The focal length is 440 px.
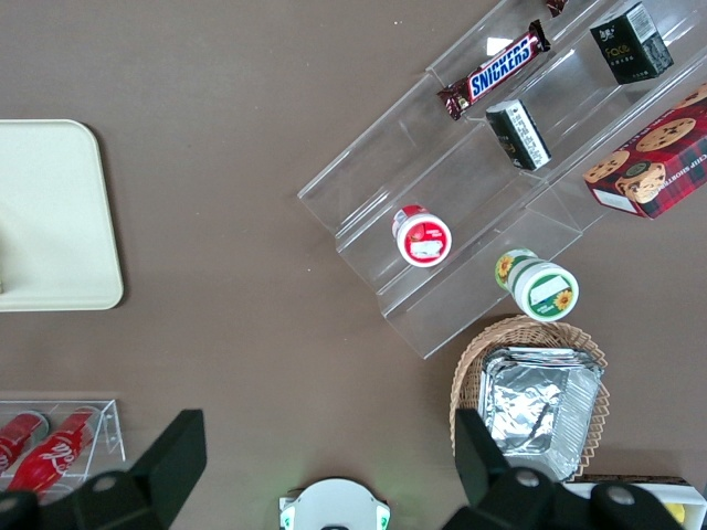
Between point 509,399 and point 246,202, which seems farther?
point 509,399

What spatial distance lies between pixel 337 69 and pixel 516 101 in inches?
8.93

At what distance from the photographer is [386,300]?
0.610 meters

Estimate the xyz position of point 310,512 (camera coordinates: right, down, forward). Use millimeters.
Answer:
(-75, 384, 672)

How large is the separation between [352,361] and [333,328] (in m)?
0.062

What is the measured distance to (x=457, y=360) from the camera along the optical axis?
2.186 feet

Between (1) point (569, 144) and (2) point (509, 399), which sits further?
(2) point (509, 399)

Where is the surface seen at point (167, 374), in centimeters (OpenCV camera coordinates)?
(-28.9, 17.0, 65.9)

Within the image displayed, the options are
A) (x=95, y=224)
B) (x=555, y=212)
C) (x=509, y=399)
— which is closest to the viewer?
(x=555, y=212)

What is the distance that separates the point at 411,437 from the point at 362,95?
51.8 centimetres

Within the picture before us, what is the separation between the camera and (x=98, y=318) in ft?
2.062

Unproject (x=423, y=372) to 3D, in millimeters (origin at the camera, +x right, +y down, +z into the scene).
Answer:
(97, 170, 669)

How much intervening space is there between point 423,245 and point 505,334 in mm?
289

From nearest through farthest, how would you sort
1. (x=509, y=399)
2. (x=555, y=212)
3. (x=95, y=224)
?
(x=555, y=212)
(x=95, y=224)
(x=509, y=399)

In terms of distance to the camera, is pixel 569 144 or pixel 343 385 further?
pixel 343 385

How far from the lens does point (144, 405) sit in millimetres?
674

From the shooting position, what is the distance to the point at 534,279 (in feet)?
1.259

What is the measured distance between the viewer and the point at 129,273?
1.995 feet

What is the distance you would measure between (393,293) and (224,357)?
0.889 feet

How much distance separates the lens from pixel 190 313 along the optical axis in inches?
24.78

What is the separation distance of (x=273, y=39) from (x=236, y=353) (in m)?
0.429

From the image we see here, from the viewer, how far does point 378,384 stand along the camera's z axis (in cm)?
67.2

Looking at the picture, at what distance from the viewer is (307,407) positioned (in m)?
0.681
